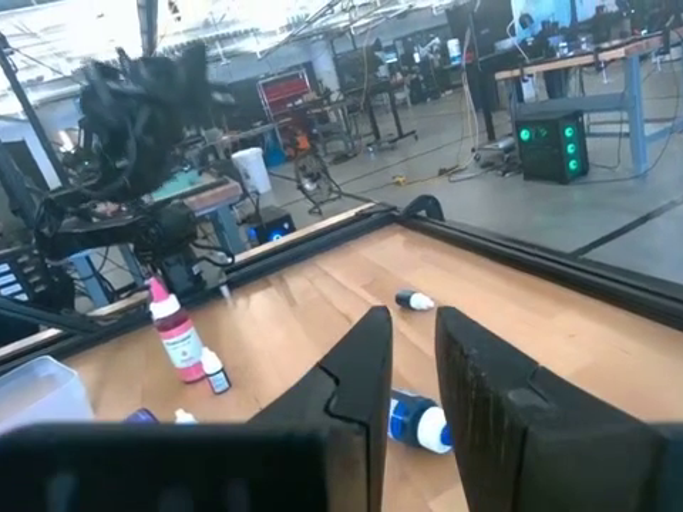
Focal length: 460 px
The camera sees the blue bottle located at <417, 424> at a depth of 30.7 centimeters.
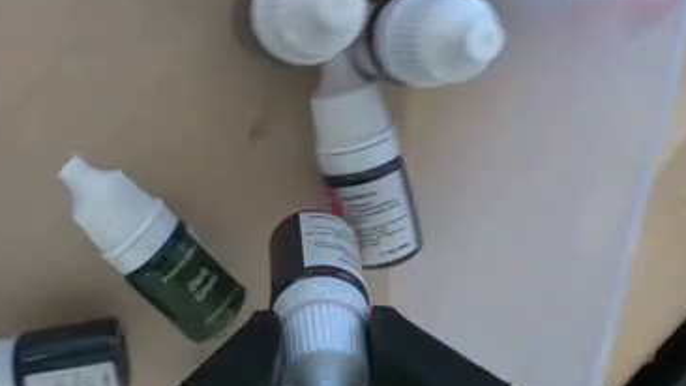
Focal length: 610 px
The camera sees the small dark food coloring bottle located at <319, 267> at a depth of 10.9 centimeters.
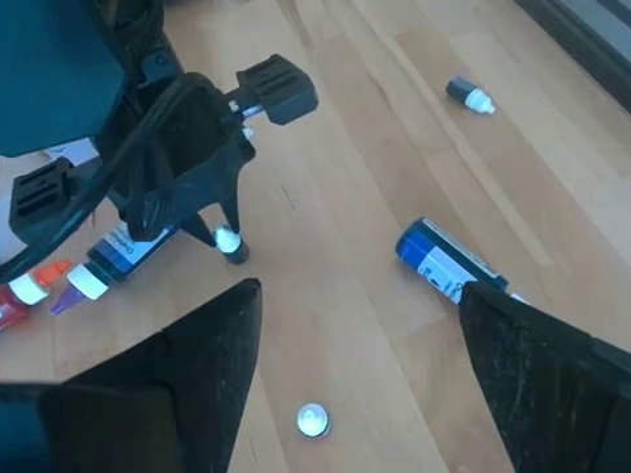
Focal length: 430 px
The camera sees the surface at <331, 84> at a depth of 43.0 centimeters.
